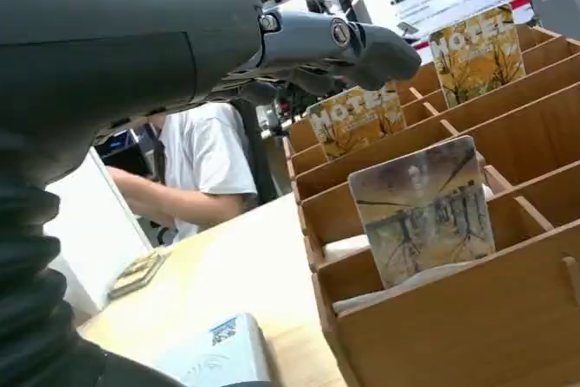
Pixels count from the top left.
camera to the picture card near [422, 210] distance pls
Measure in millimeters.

150

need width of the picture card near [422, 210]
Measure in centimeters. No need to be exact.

5

